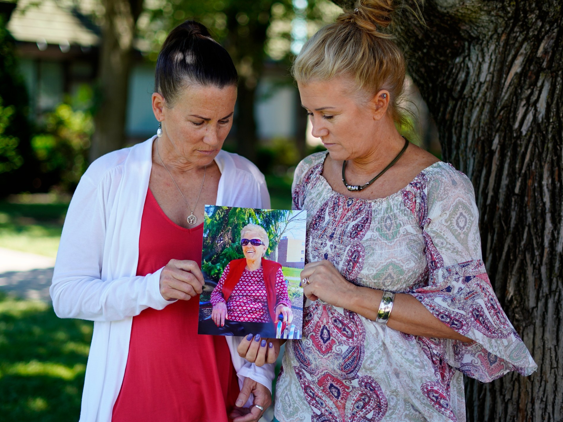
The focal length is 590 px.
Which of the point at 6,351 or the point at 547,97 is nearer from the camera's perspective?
the point at 547,97

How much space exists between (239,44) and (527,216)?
14.4 metres

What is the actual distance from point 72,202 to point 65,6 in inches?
713

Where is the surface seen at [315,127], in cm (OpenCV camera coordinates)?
(13, -31, 221)

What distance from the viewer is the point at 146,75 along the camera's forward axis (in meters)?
21.8

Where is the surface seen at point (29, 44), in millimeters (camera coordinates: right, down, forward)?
(-7302, -4807, 17167)

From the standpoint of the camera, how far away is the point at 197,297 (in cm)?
244

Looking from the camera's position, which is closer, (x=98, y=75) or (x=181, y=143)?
(x=181, y=143)

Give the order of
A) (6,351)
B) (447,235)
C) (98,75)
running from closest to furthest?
(447,235)
(6,351)
(98,75)

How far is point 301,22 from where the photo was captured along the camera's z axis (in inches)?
636

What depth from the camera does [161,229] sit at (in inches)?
92.8

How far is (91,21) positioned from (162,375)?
18.9 metres

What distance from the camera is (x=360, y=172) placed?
7.57 ft

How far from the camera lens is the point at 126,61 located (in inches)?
486

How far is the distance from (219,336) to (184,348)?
17cm

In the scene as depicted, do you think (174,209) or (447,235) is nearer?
(447,235)

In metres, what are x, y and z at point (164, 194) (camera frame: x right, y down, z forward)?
(-0.48, -0.07, 2.44)

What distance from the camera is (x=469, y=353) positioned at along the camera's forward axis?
2.13 m

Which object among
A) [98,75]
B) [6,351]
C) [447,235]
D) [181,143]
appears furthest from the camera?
[98,75]

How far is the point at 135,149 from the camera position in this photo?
97.2 inches

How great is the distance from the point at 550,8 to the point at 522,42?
0.57 ft

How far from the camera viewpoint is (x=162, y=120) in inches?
96.6

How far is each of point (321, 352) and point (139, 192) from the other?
940 millimetres
